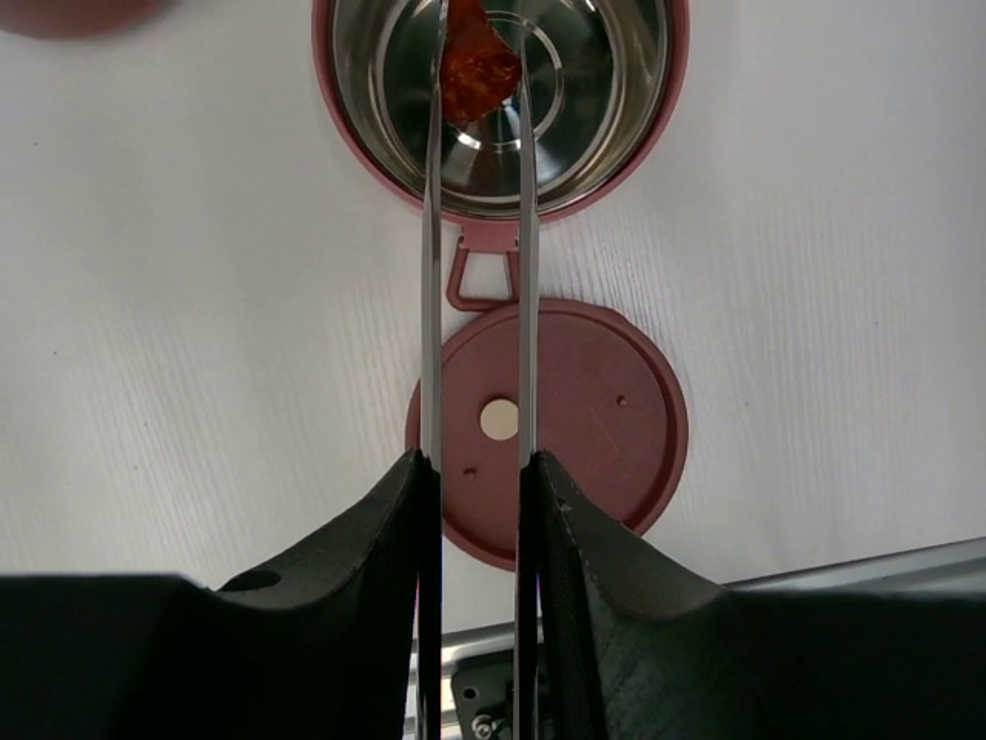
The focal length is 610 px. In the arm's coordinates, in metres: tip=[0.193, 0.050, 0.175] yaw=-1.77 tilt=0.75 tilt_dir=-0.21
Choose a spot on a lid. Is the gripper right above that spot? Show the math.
Lid: at (610, 401)
Spot straight below the gripper: (480, 377)
Offset right in the image: about 0.068 m
Offset up in the image: about -0.013 m
Image right, in the arm's axes = (cos(yaw), sin(yaw)) = (cos(-1.77), sin(-1.77)) = (-0.198, -0.980)
Image up, in the arm's axes = (-sin(yaw), cos(yaw)) = (0.980, -0.198)
Move = offset right * image right + offset up * image up = 0.068 * (-0.198, -0.980) + (-0.013) * (0.980, -0.198) = (-0.026, -0.064) m
Goal = tip + move = (0.193, 0.050) + (-0.026, -0.064) = (0.167, -0.014) m
Distance to move = sqrt((-0.026)^2 + (-0.064)^2) = 0.069 m
Lined up (within 0.02 m)? 0.069 >= 0.02, so no
